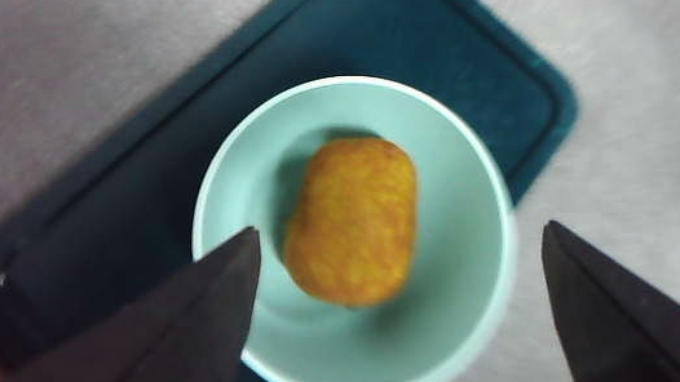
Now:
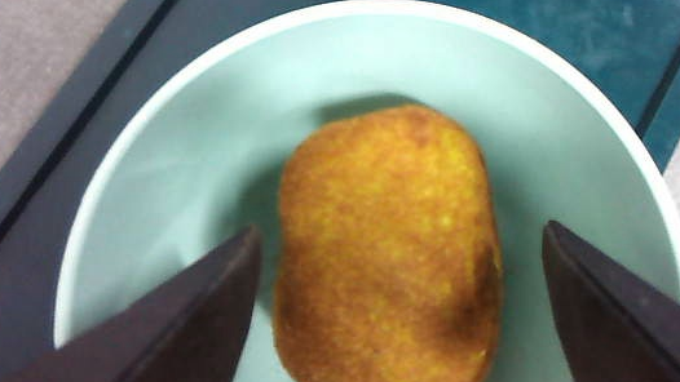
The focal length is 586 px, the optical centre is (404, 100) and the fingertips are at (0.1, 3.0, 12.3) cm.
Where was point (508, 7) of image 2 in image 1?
[443, 101]
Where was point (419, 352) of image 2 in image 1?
[370, 261]
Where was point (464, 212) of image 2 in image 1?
[405, 196]
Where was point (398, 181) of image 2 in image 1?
[375, 173]
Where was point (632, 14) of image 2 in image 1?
[510, 121]
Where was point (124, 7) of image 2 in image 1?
[216, 50]
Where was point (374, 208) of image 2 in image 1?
[360, 183]
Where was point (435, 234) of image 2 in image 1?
[389, 203]
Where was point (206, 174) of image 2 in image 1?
[263, 156]
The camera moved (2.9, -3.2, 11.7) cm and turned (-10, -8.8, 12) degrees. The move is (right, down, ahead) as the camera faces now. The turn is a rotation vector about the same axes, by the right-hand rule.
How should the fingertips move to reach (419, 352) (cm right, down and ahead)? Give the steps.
Match in image 1: (370, 261)
Lens distortion: small
Corrected for the turn = (370, 261) rotated by (10, 8.8, -12) degrees = (482, 150)
Shift in y = 150 - 352 = -202 px
Pixels from centre = 150 - 100 = 50 px
Depth = (focal length * move down - pixels from centre * move ahead) / shift = (586 * (-3.2) - 50 * 11.7) / (-202) = (-1875.2 - 585) / (-202) = -2460.2 / (-202) = 12.2 cm
Right of the camera = (x - centre x) * depth / focal length = (419 - 404) * 12.2 / 586 = 0.3 cm
Down from the camera = (y - centre y) * depth / focal length = (352 - 100) * 12.2 / 586 = 5.2 cm
From the fingertips = (right, down, depth) - fingertips = (0.3, 5.2, 12.2) - (0.1, 3.0, 12.3) = (0.2, 2.2, -0.1) cm
If I closed now, would that point be between the fingertips? no
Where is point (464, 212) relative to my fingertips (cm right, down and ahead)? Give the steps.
Match in image 1: (405, 196)
Lens distortion: small
Corrected for the turn = (405, 196) rotated by (10, 8.8, -12) degrees = (504, 82)
Shift in y = 82 - 212 = -130 px
Pixels from centre = 82 - 100 = -18 px
Depth = (focal length * move down - pixels from centre * move ahead) / shift = (586 * (-3.2) - (-18) * 11.7) / (-130) = (-1875.2 - (-210.6)) / (-130) = -1664.6 / (-130) = 12.8 cm
Right of the camera = (x - centre x) * depth / focal length = (464 - 404) * 12.8 / 586 = 1.3 cm
Down from the camera = (y - centre y) * depth / focal length = (212 - 100) * 12.8 / 586 = 2.4 cm
From the fingertips = (right, down, depth) - fingertips = (1.3, 2.4, 12.8) - (0.1, 3.0, 12.3) = (1.2, -0.6, 0.5) cm
If I closed now, would that point be between the fingertips? maybe
